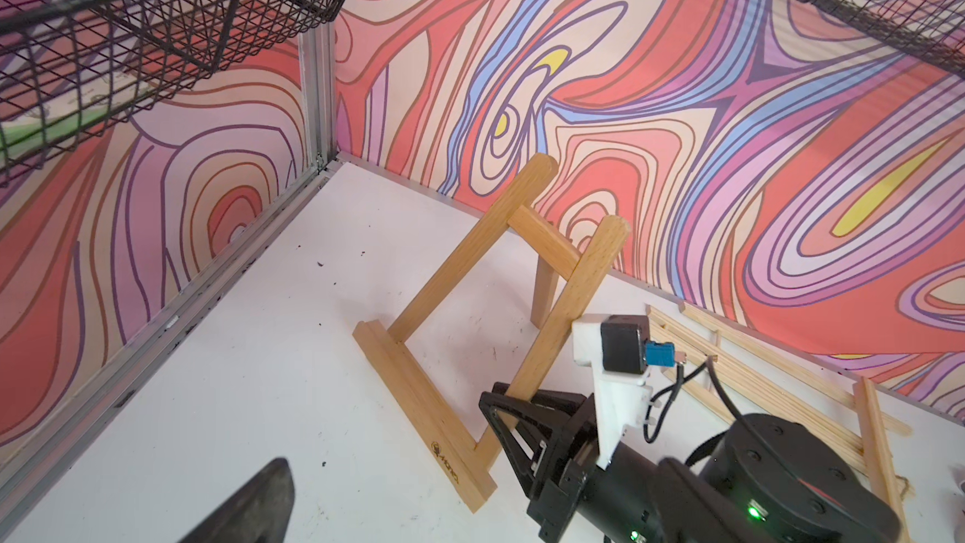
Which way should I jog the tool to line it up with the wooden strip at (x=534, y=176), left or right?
right

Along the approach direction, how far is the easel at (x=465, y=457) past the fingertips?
16.4 cm

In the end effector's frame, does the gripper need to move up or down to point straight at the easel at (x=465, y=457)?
down

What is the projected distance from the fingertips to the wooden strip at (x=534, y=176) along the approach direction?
23.8 cm

